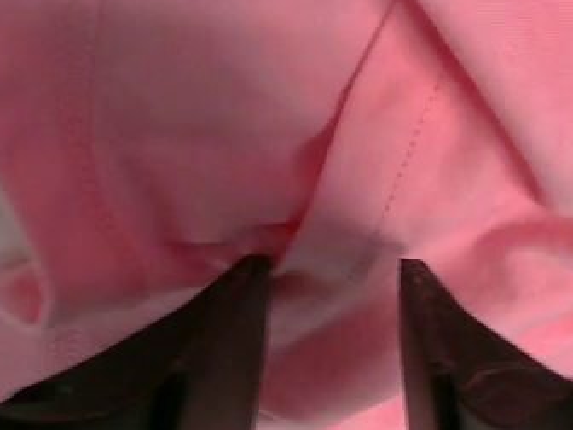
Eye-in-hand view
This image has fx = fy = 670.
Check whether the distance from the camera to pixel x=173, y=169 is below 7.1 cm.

No.

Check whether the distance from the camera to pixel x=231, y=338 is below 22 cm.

Yes.

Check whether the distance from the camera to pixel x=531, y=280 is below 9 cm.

No.

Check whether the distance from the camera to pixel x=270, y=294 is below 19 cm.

Yes.

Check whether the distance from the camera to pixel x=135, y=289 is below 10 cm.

No.

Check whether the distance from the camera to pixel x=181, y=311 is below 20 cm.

Yes.

